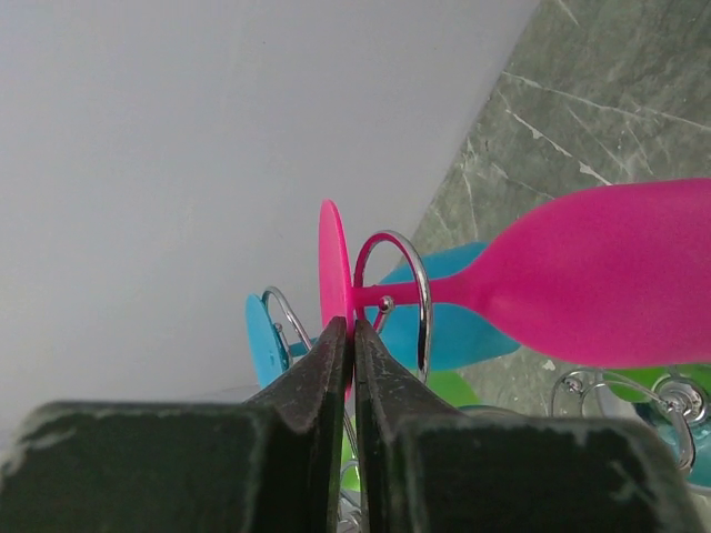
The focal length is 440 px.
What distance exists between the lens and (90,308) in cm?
50.1

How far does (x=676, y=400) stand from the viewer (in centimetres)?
33.2

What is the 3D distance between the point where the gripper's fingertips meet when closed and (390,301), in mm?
14

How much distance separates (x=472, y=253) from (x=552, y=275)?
13.7cm

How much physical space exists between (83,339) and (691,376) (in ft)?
2.045

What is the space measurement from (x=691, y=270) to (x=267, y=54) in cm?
37.0

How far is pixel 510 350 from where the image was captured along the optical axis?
0.964ft

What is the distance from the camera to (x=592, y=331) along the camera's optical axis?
6.18 inches

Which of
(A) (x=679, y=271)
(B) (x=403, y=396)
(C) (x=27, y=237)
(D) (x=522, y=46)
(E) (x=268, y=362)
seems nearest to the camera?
(B) (x=403, y=396)

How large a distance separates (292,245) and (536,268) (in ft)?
1.452

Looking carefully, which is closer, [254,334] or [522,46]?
[254,334]

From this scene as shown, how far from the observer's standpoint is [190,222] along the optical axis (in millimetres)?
483

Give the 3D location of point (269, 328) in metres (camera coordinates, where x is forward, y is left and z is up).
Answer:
(0.231, 0.045, -0.031)

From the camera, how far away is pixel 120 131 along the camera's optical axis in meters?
0.387

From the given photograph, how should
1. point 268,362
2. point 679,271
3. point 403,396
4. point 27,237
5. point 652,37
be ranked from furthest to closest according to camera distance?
point 27,237 > point 652,37 > point 268,362 > point 679,271 > point 403,396

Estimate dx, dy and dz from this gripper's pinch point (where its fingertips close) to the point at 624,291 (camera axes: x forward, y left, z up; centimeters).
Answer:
(0.7, -9.7, 1.1)

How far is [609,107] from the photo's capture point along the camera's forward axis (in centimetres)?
40.6

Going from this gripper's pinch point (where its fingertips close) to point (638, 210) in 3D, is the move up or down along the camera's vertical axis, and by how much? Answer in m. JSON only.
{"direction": "up", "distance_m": 0.041}

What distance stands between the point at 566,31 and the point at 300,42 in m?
0.272

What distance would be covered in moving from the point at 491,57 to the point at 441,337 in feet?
1.251

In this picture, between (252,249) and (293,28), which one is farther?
(252,249)

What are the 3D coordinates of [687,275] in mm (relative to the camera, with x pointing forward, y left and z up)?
(156, -121, -2)

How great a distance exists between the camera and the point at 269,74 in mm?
409

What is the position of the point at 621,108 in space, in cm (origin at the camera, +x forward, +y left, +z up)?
(39.8, -24.7, 14.9)

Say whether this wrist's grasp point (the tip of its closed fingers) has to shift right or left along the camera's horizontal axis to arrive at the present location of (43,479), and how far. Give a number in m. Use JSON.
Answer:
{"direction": "left", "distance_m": 0.023}

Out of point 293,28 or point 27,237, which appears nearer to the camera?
point 293,28

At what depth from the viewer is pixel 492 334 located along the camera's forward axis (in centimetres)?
27.2
